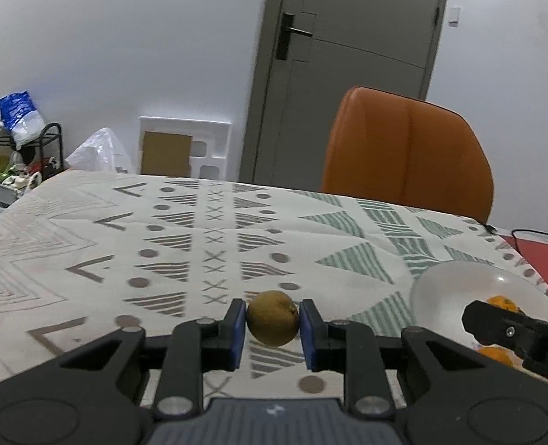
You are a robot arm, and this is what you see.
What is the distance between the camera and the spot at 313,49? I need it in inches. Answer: It's about 57.4 inches away.
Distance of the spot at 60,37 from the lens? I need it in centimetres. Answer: That's 128.5 centimetres.
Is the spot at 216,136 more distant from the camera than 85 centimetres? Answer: Yes
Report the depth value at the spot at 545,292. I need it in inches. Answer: Estimated at 12.3 inches.
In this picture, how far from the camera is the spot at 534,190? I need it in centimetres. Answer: Estimated at 86.4 centimetres.
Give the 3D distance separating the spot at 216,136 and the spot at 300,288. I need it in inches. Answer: Somewhere around 56.6 inches.
